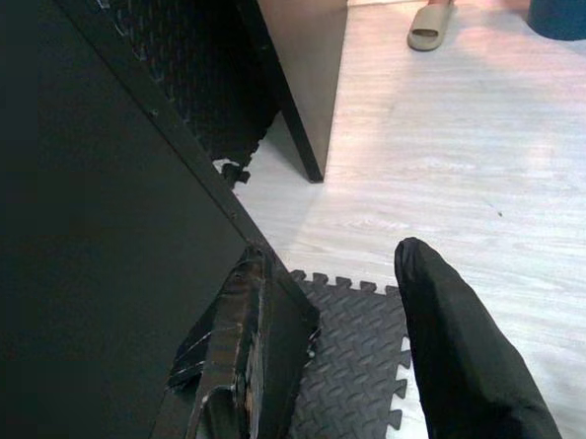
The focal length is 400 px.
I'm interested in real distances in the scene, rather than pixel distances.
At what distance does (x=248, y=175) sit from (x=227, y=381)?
100.1 cm

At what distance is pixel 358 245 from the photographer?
86.4cm

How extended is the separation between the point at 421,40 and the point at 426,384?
1.225 metres

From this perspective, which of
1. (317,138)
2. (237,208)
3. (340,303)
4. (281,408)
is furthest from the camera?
(317,138)

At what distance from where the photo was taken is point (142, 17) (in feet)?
2.384

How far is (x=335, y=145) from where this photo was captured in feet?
3.391

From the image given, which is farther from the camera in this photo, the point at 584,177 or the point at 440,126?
the point at 440,126

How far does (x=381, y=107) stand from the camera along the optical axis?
1061 mm

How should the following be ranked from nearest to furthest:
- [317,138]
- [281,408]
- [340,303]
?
[281,408] < [340,303] < [317,138]

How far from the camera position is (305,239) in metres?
0.908

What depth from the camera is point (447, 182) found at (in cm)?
88.7

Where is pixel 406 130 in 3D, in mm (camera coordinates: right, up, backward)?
(281, 219, -996)

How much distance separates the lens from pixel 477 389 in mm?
64

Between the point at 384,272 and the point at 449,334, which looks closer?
the point at 449,334

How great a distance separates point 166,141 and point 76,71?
3.68 inches

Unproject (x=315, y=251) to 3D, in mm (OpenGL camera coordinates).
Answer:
(49, -69, -884)

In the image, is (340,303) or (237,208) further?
(340,303)

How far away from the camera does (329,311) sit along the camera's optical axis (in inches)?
31.06

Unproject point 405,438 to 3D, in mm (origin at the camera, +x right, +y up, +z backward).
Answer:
(182, -352, -649)

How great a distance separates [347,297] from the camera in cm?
79.4

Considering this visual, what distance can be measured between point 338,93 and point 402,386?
2.559 feet

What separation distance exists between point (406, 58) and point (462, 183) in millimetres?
461

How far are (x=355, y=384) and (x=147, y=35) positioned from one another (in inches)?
28.85
